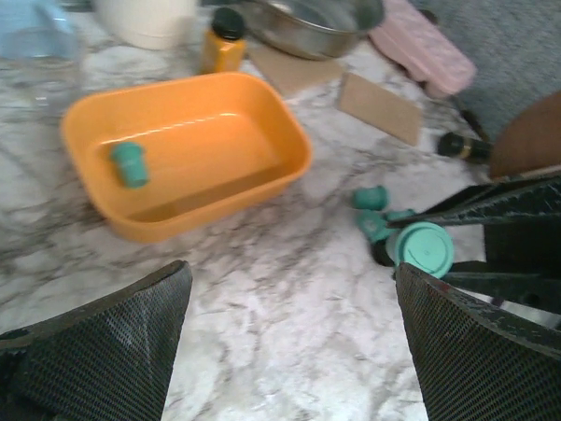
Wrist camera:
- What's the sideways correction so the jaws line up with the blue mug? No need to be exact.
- Just about 11 inches to the left.
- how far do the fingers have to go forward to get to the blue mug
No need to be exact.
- 13 inches more.
